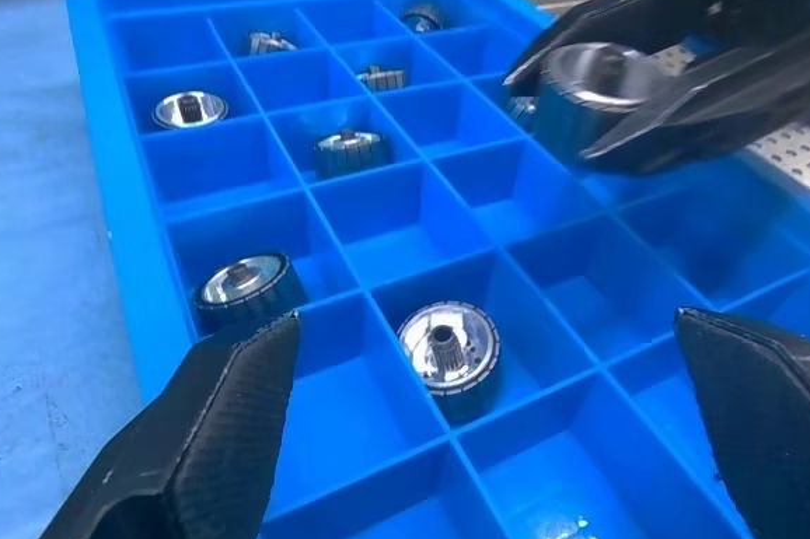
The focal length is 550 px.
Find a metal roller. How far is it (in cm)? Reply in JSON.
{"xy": [593, 83], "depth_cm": 17.2}
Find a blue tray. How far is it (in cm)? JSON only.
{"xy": [582, 499], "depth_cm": 17.4}
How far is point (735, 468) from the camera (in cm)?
8.5
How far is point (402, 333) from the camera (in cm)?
19.0
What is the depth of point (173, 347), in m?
0.143
